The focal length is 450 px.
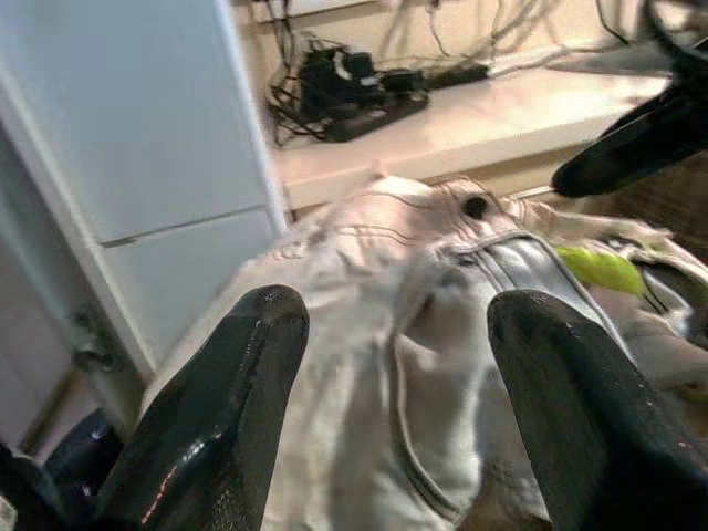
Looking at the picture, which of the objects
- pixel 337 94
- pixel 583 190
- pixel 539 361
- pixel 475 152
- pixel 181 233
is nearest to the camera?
pixel 539 361

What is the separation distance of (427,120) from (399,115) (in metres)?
0.061

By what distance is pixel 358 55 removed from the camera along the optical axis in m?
0.982

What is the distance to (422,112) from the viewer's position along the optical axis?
0.867 m

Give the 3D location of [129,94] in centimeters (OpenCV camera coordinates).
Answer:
(-14.1, -10.7, 27.6)

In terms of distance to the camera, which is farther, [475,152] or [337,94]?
[337,94]

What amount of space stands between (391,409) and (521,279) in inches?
3.40

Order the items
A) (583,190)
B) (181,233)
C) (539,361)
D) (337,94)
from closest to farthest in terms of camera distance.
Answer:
(539,361)
(583,190)
(181,233)
(337,94)

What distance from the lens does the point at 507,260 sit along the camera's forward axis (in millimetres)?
218

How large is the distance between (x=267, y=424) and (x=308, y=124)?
90.4 cm

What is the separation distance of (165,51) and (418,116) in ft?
2.098

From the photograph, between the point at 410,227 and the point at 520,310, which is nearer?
the point at 520,310

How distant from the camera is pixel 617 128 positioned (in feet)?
0.796

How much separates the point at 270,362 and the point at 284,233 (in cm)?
26.6

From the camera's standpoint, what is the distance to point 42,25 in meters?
0.249

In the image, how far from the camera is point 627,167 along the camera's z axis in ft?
0.767

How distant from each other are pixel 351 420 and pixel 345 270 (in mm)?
94

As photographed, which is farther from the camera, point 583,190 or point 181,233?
point 181,233

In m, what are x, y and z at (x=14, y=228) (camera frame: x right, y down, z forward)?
(-0.247, -0.027, 0.320)

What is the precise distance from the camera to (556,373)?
2.84 inches

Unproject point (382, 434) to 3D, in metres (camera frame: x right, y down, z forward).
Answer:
(0.011, 0.075, 0.200)

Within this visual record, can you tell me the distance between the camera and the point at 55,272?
340 millimetres

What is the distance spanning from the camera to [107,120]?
0.278 meters
